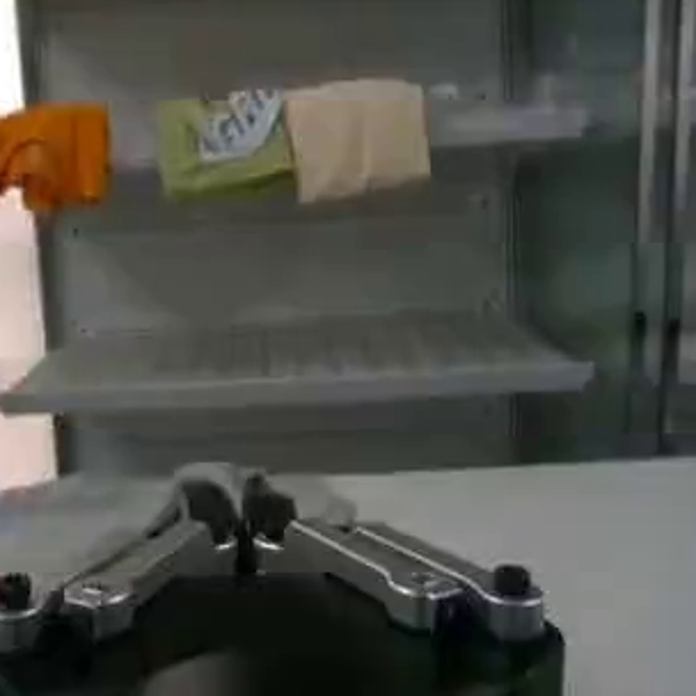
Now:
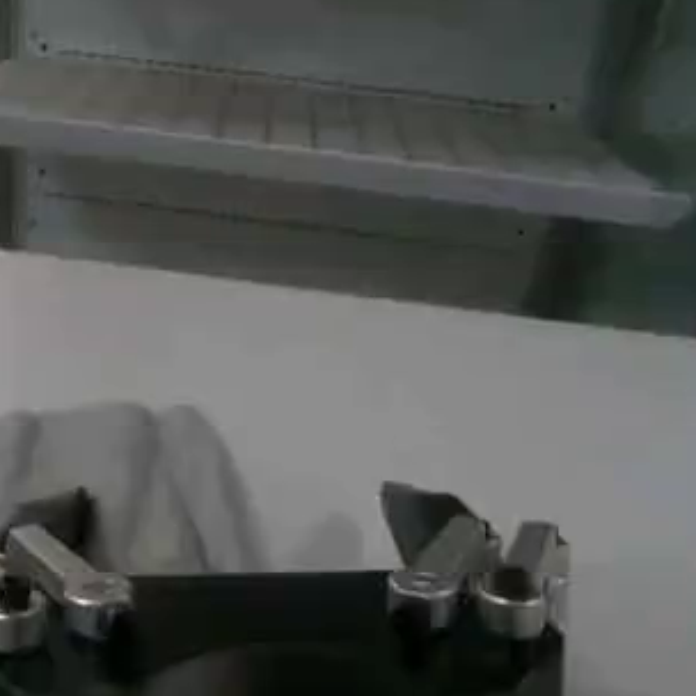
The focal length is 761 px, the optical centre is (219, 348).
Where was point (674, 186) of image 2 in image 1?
[582, 355]
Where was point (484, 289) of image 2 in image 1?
[473, 461]
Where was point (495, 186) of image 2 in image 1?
[441, 380]
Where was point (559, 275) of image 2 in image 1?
[531, 438]
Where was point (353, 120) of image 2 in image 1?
[329, 348]
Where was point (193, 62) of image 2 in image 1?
[200, 324]
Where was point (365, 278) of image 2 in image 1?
[371, 468]
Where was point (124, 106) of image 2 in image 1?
[154, 368]
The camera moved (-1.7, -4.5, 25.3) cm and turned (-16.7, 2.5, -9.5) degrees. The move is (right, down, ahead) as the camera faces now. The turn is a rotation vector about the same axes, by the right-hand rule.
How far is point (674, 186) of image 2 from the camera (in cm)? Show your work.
Same point in image 1: (582, 355)
Lens distortion: small
Corrected for the turn = (582, 355) rotated by (16.7, -2.5, 9.5) degrees = (564, 190)
Disparity in x = 564 - 674 = -110 px
Pixels from centre = 564 - 219 = 345 px
Depth = (focal length * move right - pixels from centre * move ahead) / disparity = (761 * (-1.7) - 345 * 25.3) / (-110) = (-1293.7 - 8728.5) / (-110) = -10022.2 / (-110) = 91.1 cm
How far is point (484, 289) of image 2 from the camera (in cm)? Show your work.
Same point in image 1: (473, 461)
Lens distortion: small
Corrected for the turn = (473, 461) rotated by (16.7, -2.5, 9.5) degrees = (431, 276)
Disparity in x = 431 - 484 = -53 px
Pixels from centre = 431 - 219 = 212 px
Depth = (focal length * move right - pixels from centre * move ahead) / disparity = (761 * (-1.7) - 212 * 25.3) / (-53) = (-1293.7 - 5363.6) / (-53) = -6657.3 / (-53) = 125.6 cm
